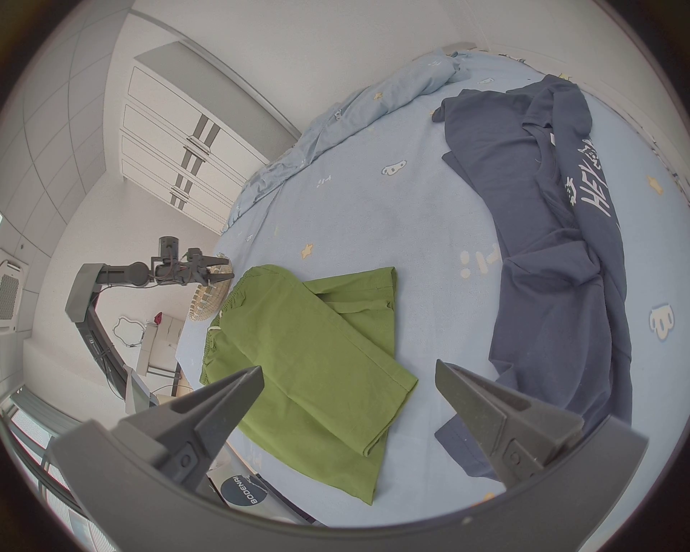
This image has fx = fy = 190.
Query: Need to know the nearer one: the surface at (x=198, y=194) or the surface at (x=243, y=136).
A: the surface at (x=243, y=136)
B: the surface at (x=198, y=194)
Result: A: the surface at (x=243, y=136)
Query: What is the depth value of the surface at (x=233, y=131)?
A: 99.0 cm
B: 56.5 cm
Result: A: 99.0 cm
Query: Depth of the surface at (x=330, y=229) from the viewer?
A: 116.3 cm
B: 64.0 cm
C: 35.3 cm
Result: C: 35.3 cm
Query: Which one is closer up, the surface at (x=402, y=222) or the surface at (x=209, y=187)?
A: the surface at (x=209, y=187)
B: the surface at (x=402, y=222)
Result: B: the surface at (x=402, y=222)
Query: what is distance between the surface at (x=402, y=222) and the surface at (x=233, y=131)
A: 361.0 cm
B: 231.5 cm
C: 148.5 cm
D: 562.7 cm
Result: C: 148.5 cm
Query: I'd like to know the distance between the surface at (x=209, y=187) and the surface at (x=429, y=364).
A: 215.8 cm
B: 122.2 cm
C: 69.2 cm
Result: A: 215.8 cm
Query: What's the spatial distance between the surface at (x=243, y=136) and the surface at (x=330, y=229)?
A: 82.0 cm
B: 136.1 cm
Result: B: 136.1 cm
